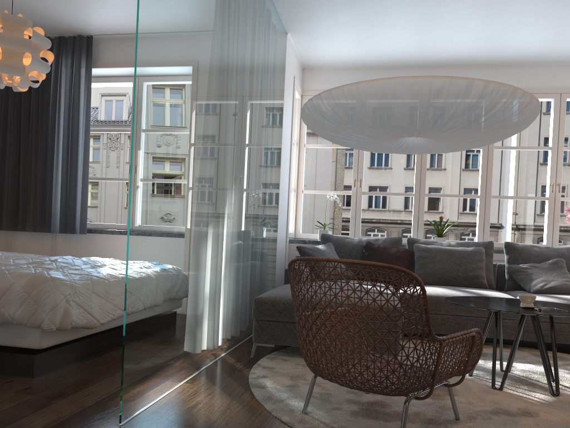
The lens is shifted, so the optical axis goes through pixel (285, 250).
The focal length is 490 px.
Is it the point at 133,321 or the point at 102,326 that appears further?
the point at 102,326

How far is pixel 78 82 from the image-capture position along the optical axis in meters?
5.02

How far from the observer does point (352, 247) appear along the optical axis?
4.92 m

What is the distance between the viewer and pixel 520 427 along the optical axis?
217 cm

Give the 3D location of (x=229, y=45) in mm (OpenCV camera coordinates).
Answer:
(-347, -1287, 3085)

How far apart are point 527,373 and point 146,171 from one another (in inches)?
104

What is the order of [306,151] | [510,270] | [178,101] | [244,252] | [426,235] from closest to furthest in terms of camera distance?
[178,101] < [244,252] < [510,270] < [426,235] < [306,151]

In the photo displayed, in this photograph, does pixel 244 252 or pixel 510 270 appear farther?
pixel 510 270

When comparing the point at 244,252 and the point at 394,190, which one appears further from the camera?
the point at 394,190

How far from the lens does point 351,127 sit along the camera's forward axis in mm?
2943

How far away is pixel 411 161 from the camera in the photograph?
2321 inches

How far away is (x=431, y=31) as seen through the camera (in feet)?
15.0

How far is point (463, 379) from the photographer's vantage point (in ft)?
6.83

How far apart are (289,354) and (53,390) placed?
152 cm

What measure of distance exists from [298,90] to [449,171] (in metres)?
55.1

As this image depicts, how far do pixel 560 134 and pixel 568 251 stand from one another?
1.37m

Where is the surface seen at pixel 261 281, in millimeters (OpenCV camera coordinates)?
(-200, 260, 4253)

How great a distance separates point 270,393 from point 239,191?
153cm

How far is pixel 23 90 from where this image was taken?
12.4ft

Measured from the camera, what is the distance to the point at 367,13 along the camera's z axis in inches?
168

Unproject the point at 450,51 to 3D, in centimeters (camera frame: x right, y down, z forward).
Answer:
(168, -202, 500)

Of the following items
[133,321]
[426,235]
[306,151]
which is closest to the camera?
[133,321]

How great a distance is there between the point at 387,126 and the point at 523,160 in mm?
54279
